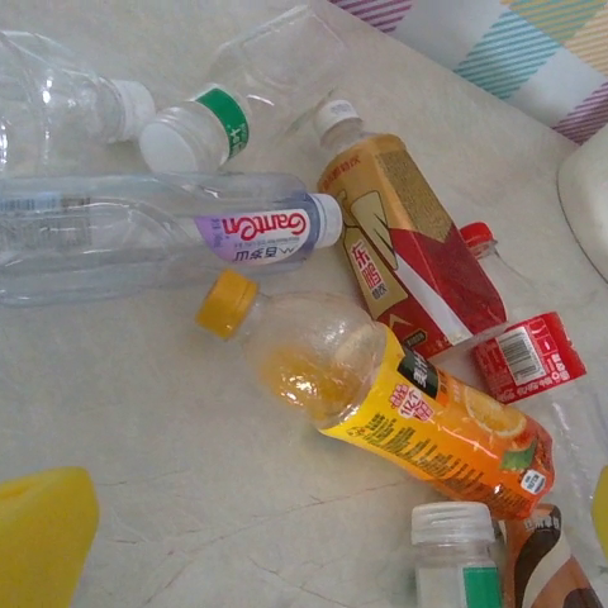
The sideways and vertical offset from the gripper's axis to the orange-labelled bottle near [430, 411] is 4.3 centimetres right and 7.9 centimetres down.
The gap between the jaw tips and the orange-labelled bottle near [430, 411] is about 15.5 centimetres.
